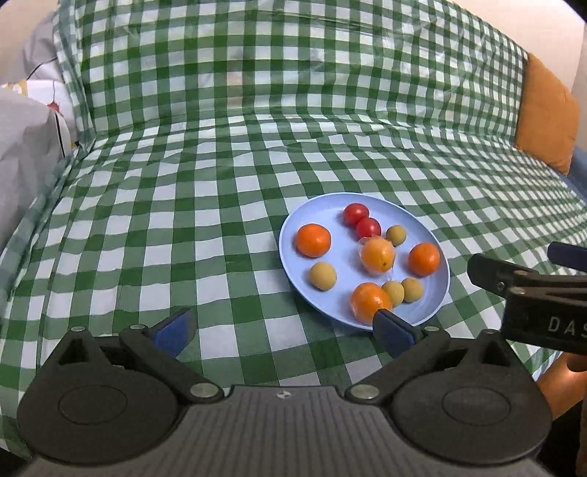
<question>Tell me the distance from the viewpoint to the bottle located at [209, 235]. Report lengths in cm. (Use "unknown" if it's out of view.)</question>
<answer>unknown</answer>
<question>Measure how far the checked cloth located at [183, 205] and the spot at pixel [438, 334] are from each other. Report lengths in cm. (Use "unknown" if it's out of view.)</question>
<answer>Close to 34.5cm.</answer>
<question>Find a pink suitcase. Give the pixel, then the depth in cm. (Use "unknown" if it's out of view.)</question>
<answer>unknown</answer>
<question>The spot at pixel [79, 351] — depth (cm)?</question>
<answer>It's about 7.0cm away.</answer>
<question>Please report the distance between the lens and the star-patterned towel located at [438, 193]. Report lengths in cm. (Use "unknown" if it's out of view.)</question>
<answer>unknown</answer>
